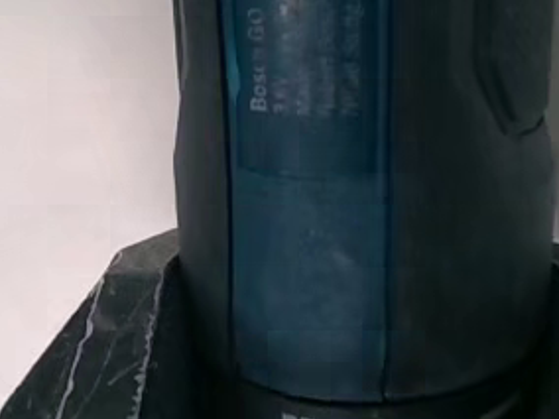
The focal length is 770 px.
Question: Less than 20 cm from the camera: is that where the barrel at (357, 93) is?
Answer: yes

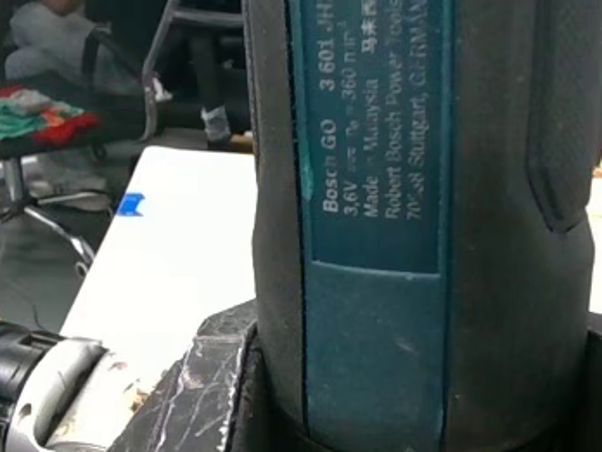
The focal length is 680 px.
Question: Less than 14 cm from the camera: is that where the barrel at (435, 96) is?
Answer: yes

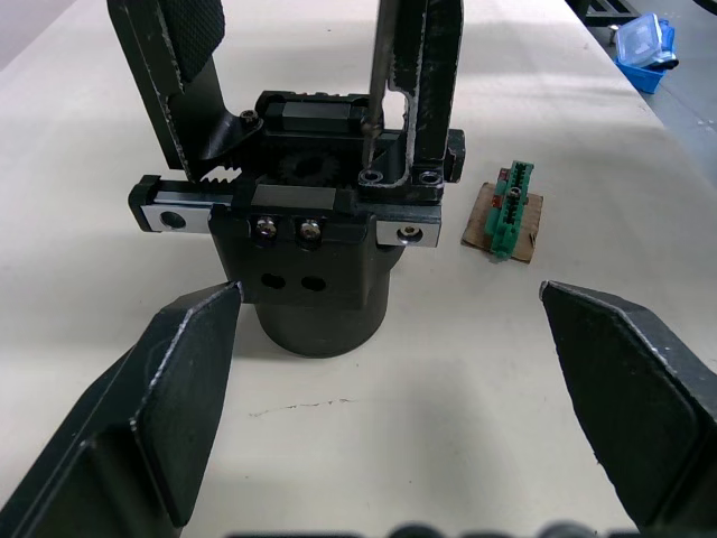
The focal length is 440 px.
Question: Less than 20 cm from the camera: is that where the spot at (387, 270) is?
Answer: yes

